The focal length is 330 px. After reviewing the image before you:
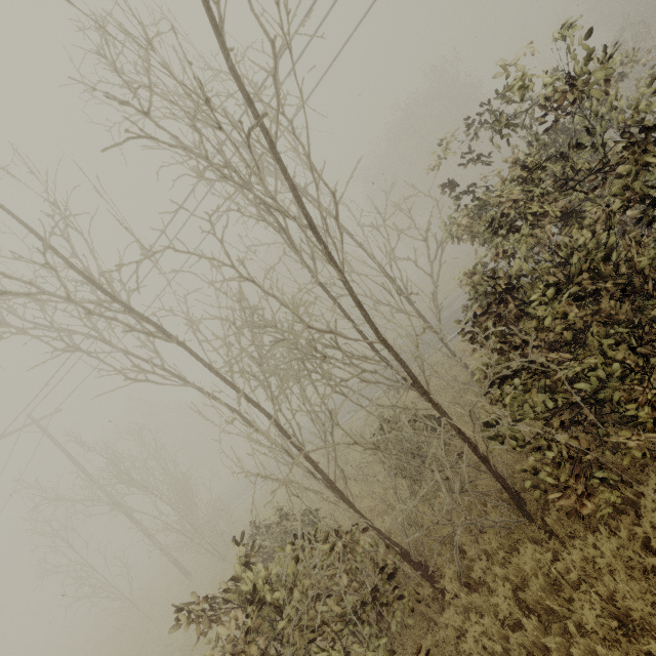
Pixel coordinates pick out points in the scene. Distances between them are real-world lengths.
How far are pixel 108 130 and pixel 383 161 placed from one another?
110ft

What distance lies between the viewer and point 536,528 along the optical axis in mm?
5258

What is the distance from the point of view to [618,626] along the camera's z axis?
4016mm

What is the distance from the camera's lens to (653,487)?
14.7 feet

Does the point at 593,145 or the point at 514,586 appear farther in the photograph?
the point at 514,586

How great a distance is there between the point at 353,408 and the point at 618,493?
1512cm

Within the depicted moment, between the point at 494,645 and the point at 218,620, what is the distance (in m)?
3.85

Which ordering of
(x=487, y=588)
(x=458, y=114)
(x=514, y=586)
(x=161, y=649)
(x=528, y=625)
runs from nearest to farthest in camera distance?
(x=528, y=625) < (x=514, y=586) < (x=487, y=588) < (x=161, y=649) < (x=458, y=114)

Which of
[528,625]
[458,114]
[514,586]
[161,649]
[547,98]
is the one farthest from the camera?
[458,114]

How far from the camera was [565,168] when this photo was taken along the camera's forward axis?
191 inches

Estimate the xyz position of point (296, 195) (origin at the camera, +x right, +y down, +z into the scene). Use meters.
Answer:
(-0.35, -1.50, 3.71)

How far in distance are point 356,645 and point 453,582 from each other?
7.97 ft

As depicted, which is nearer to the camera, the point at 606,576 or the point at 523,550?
the point at 606,576

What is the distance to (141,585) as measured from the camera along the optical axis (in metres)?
24.7

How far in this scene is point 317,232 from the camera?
3.89m

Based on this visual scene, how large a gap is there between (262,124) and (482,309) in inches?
150

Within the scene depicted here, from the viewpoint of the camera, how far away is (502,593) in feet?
15.8

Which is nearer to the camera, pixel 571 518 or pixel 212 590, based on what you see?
pixel 571 518

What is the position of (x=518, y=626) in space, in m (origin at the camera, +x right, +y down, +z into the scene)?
(2.79, 4.39, 4.82)

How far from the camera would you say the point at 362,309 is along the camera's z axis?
4324 mm

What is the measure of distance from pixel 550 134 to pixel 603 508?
23.9 feet

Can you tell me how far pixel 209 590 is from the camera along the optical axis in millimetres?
13836

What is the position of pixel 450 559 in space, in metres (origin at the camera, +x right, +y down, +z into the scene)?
(2.30, 4.34, 6.16)
